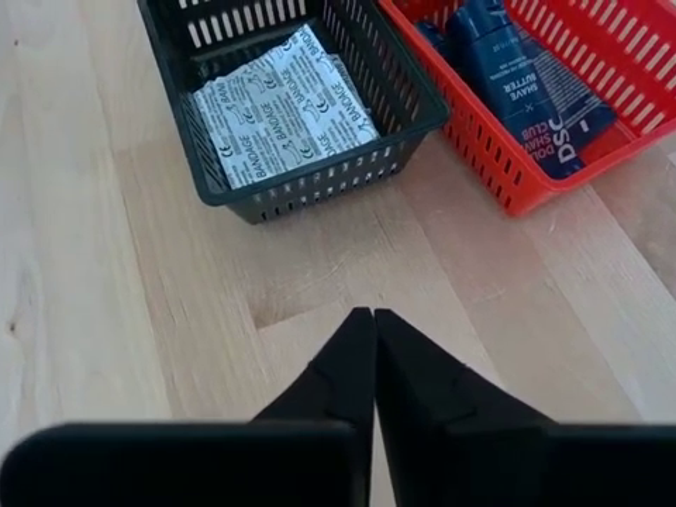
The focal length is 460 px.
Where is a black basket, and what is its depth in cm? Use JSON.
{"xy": [214, 34], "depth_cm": 27.7}
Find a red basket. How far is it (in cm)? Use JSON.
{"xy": [655, 65], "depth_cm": 22.3}
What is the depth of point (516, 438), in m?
0.044
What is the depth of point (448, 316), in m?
0.214
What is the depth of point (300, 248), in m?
0.231
